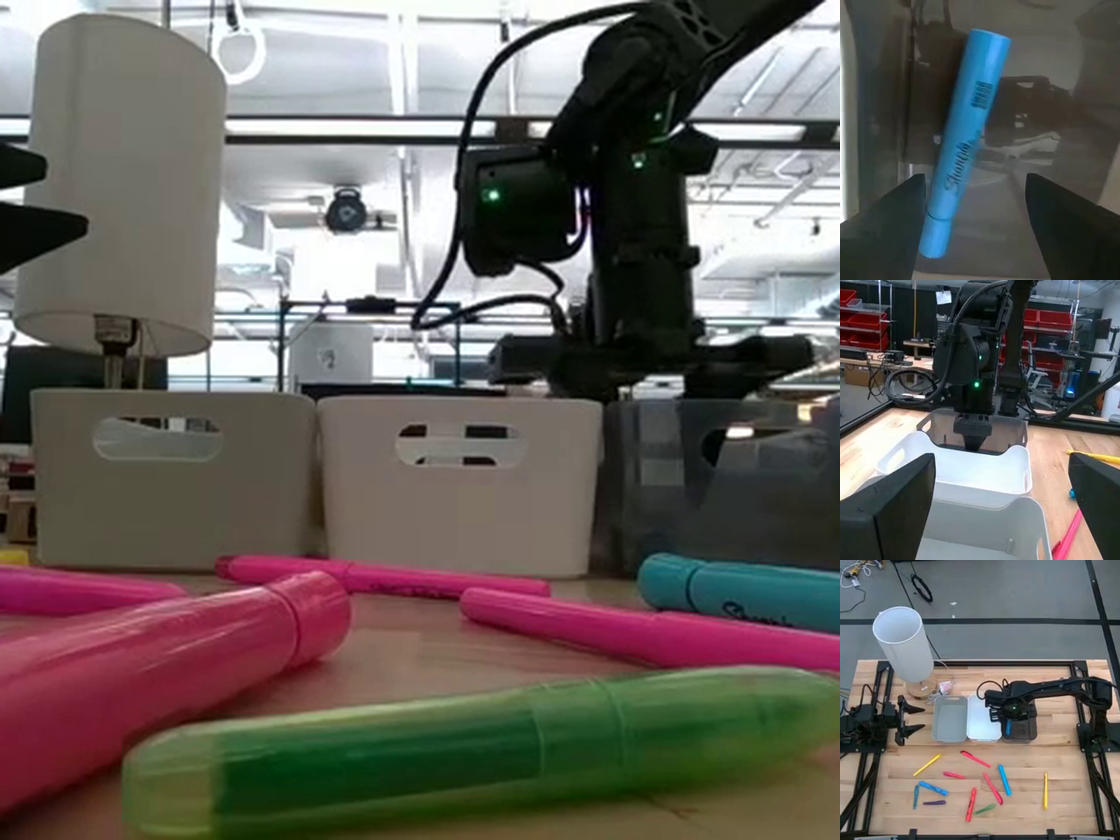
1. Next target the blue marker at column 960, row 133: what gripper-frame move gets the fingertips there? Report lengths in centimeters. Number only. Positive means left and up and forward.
(0.8, 2.0, 1.0)
